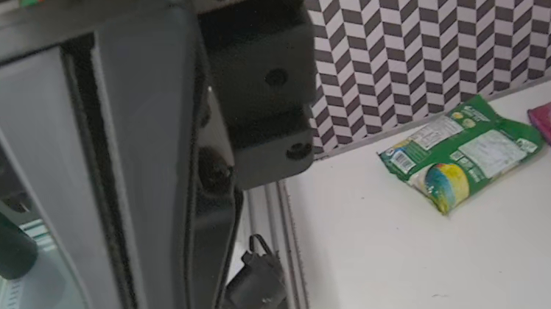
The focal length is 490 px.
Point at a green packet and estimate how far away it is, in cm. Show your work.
Location: (458, 151)
Endpoints: (409, 185), (507, 119)
Size in pixels = √((507 - 409)² + (185 - 119)²) = 118 px
True size ≈ 15.0 cm
Depth = focal length · true size / size in pixels = 490 · 15.0 / 118 = 62.3 cm
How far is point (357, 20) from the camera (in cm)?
61.9
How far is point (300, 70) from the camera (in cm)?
13.7
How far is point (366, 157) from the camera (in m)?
0.71
